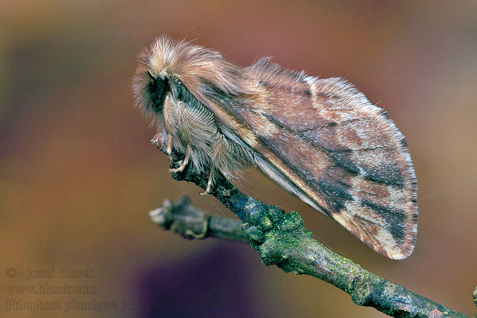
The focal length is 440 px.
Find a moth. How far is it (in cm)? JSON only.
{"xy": [283, 135], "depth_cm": 2.8}
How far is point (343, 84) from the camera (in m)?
0.03
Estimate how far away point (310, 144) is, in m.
0.03
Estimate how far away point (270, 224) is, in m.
0.03
